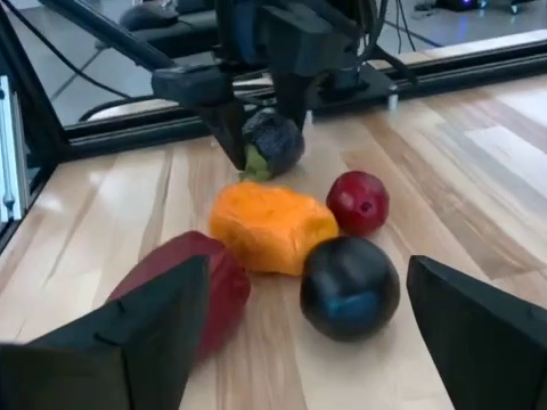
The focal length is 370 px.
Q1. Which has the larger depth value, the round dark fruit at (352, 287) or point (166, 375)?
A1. Of the pair the round dark fruit at (352, 287) and point (166, 375), the one farther out is the round dark fruit at (352, 287).

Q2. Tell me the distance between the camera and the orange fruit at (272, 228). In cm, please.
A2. The orange fruit at (272, 228) is at a depth of 22.6 cm.

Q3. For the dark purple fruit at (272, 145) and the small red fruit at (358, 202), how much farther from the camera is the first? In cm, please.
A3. Relative to the camera, the dark purple fruit at (272, 145) is deeper than the small red fruit at (358, 202) by 7.3 cm.

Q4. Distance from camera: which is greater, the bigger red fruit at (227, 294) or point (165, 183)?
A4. Looking at the bigger red fruit at (227, 294) and point (165, 183), the one further back is point (165, 183).

